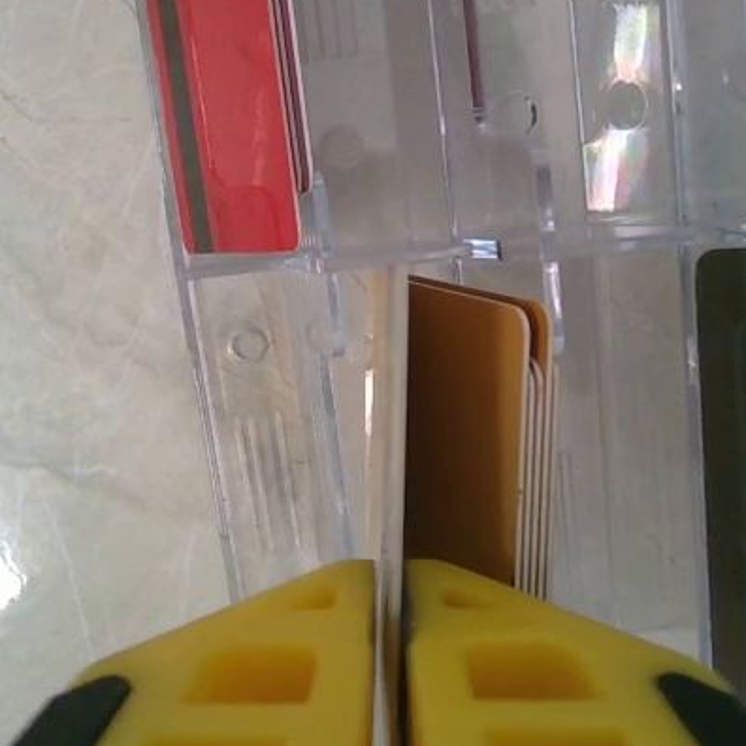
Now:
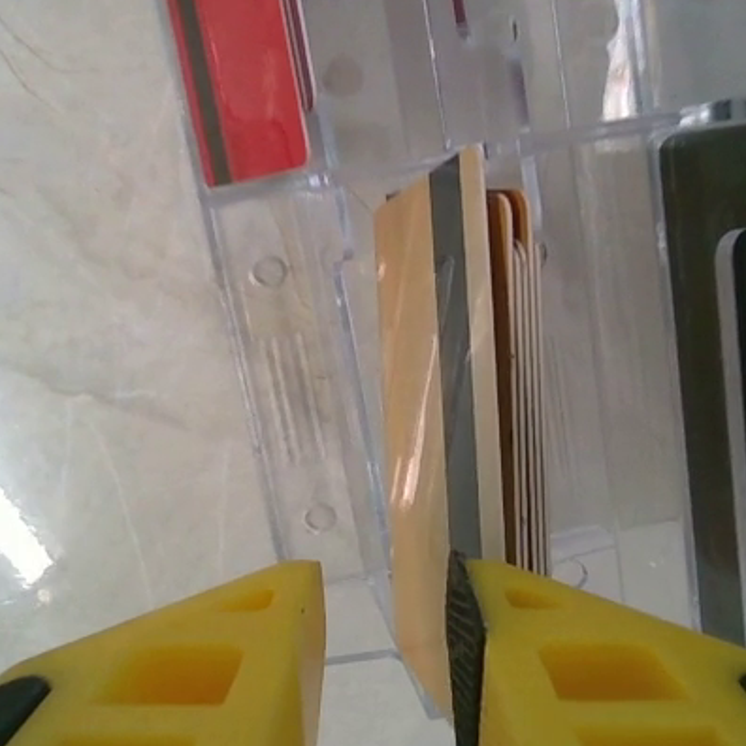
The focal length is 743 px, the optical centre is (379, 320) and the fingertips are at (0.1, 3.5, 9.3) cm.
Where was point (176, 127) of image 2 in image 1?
[156, 184]
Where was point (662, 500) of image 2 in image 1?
[670, 607]
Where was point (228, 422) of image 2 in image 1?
[195, 505]
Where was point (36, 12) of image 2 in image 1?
[12, 54]
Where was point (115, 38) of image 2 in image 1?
[97, 87]
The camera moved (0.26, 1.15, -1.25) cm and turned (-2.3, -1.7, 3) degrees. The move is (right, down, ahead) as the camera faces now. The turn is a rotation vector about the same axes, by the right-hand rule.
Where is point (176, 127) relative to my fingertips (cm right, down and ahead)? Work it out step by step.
Match in image 1: (156, 184)
Lens distortion: small
Corrected for the turn = (156, 184) rotated by (2.3, 1.7, -3) degrees = (171, 166)
Disparity in y = 166 - 127 = 39 px
Pixels from centre = 166 - 320 = -154 px
Depth = (focal length * move down - pixels from centre * move ahead) / disparity = (743 * 1.15 - (-154) * (-1.25)) / 39 = (854.45 - 192.5) / 39 = 661.95 / 39 = 17.0 cm
Right of the camera = (x - centre x) * depth / focal length = (176 - 379) * 17.0 / 743 = -4.6 cm
Down from the camera = (y - centre y) * depth / focal length = (127 - 320) * 17.0 / 743 = -4.4 cm
From the fingertips = (right, down, depth) - fingertips = (-4.6, -4.4, 17.0) - (0.1, 3.5, 9.3) = (-4.7, -7.9, 7.7) cm
Between the fingers? no
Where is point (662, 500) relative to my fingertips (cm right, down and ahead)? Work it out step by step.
Match in image 1: (670, 607)
Lens distortion: small
Corrected for the turn = (670, 607) rotated by (2.3, 1.7, -3) degrees = (705, 560)
Disparity in y = 560 - 500 = 60 px
Pixels from centre = 560 - 320 = 240 px
Depth = (focal length * move down - pixels from centre * move ahead) / disparity = (743 * 1.15 - 240 * (-1.25)) / 60 = (854.45 - (-300)) / 60 = 1154.45 / 60 = 19.2 cm
Right of the camera = (x - centre x) * depth / focal length = (662 - 379) * 19.2 / 743 = 7.3 cm
Down from the camera = (y - centre y) * depth / focal length = (500 - 320) * 19.2 / 743 = 4.7 cm
From the fingertips = (right, down, depth) - fingertips = (7.3, 4.7, 19.2) - (0.1, 3.5, 9.3) = (7.2, 1.2, 9.9) cm
Between the fingers? no
